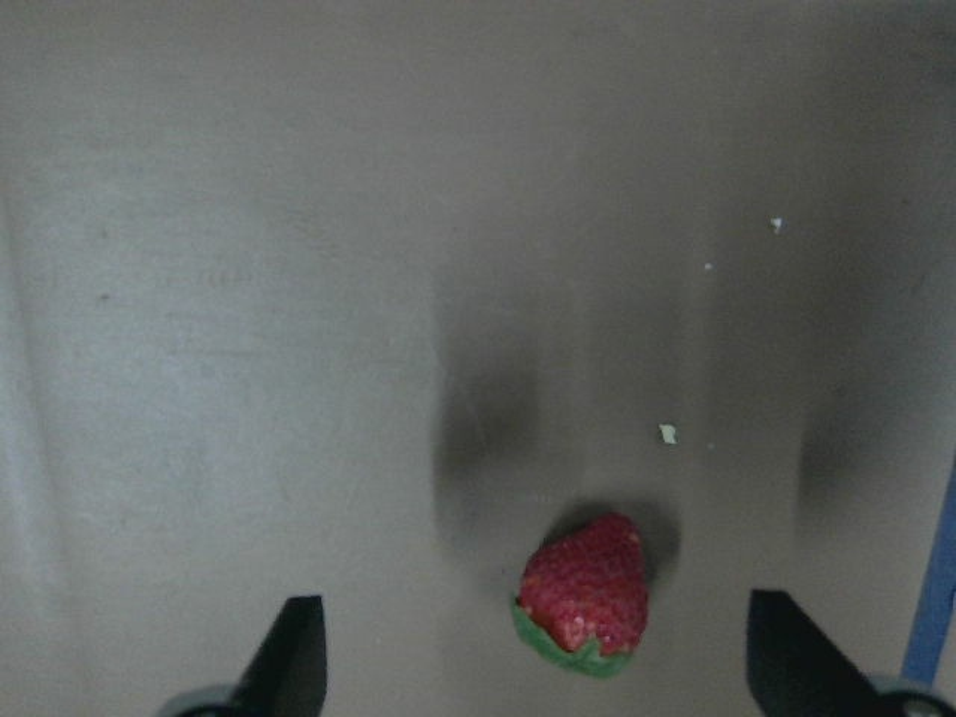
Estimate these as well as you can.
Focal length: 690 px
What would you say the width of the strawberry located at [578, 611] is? Looks like 29 mm.
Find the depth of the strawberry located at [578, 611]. The camera is 156 mm from the strawberry located at [578, 611].
